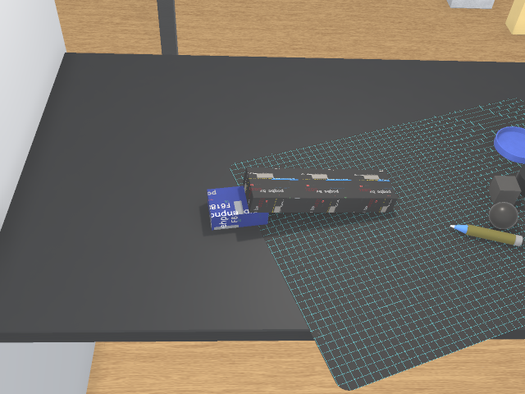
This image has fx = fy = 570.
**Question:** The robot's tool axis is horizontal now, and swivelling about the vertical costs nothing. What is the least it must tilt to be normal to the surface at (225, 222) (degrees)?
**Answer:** 0

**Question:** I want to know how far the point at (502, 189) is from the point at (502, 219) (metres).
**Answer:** 0.064

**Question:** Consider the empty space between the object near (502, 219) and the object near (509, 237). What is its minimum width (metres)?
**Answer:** 0.007

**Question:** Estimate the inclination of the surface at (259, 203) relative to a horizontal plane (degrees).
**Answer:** 90

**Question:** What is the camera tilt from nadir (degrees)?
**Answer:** 43

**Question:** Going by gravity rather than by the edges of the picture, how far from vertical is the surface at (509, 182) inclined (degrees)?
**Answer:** 90

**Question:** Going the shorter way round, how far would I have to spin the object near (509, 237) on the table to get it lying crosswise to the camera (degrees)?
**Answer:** 14

